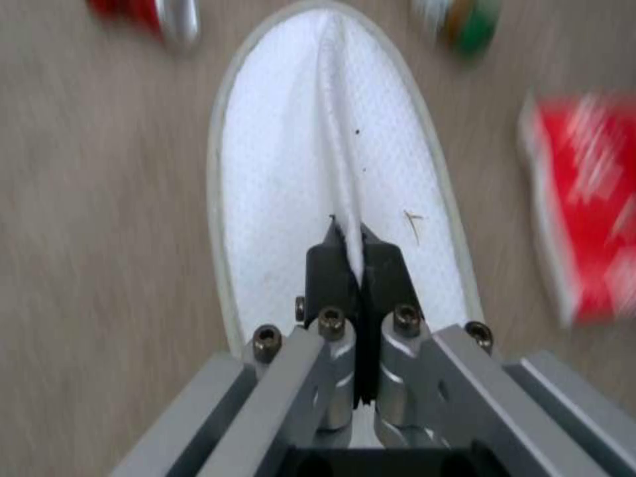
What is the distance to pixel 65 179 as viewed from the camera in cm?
30.3

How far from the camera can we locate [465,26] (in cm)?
33.4

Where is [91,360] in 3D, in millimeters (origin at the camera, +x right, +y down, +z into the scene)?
(-172, 68, 242)

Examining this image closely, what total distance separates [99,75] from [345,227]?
36.5cm

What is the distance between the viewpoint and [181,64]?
0.364 meters

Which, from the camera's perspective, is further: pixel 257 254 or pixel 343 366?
pixel 257 254

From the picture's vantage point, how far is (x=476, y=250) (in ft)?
0.935

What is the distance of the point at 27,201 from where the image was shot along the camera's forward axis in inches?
11.48

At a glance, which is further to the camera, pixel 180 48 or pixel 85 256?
pixel 180 48

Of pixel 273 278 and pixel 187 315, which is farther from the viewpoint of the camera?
pixel 187 315

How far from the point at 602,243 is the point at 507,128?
0.119 meters

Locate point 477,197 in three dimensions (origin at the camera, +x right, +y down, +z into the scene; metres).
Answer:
(0.149, -0.030, 0.304)

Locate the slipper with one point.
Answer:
(331, 165)

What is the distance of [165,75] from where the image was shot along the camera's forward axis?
359mm

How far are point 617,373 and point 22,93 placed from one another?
22.95 inches

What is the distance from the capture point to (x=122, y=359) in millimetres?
243

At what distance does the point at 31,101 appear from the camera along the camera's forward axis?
339 millimetres

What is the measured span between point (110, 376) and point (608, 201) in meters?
0.402
